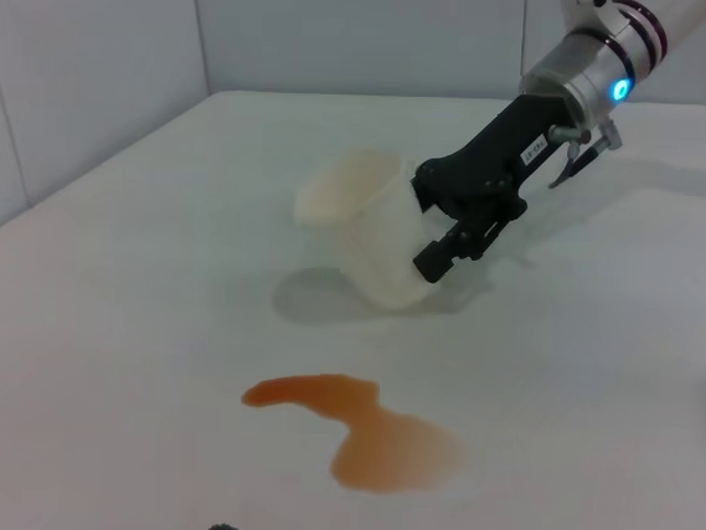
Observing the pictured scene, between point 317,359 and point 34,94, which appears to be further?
point 34,94

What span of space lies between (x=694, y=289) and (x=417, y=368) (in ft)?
0.65

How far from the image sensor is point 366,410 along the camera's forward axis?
1.266 ft

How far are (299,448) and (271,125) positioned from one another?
0.52 m

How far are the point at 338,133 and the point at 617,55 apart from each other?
0.36 meters

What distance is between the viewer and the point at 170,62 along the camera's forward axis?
2.779 feet

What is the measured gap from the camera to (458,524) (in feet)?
1.05

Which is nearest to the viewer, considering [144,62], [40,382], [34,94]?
[40,382]

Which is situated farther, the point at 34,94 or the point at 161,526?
the point at 34,94

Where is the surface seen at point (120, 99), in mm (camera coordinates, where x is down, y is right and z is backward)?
(-167, -234, -758)

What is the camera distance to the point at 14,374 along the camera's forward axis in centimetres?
41.8

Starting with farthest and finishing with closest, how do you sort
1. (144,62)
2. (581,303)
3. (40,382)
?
(144,62) > (581,303) > (40,382)

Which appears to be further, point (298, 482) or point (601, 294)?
point (601, 294)

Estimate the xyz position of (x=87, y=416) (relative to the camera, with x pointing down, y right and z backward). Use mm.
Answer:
(77, -135, -384)

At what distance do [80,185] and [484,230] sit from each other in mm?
393

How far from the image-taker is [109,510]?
32.8 centimetres

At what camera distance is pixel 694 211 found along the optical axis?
1.951 ft

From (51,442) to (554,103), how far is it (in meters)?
0.34

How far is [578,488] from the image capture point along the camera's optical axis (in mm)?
337

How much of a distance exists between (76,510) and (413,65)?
26.39 inches

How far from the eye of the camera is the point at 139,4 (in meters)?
0.78

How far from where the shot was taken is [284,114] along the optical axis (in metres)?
0.85

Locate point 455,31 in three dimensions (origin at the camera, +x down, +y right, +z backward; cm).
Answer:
(-26.0, 11.4, -84.5)
